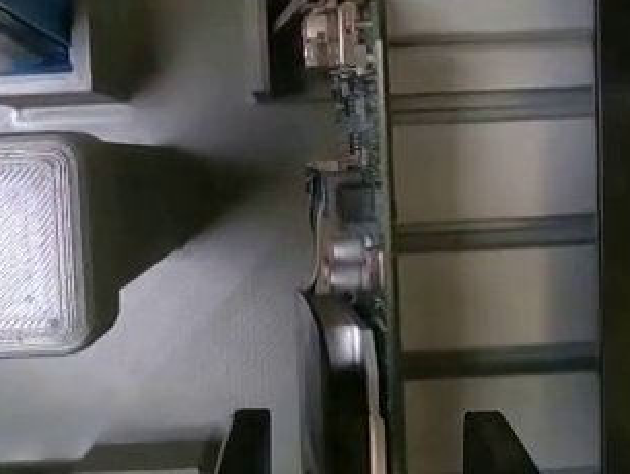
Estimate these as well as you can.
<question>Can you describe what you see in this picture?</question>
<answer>I see a circuit board standing on edge in the middle, with a grey surface and a pale, ridged block to its left, a rack-like row of bars to its right, and two dark gripper tips at the bottom.</answer>
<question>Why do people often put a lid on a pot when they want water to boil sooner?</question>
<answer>The lid keeps heat and steam from escaping, so the water warms up faster.</answer>
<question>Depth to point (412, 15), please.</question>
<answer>Roughly 24.4 centimetres</answer>
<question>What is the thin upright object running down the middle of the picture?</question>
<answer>It is a circuit board seen edge-on, with electronic components on its left side.</answer>
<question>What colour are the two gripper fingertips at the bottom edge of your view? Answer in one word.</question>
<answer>Black</answer>
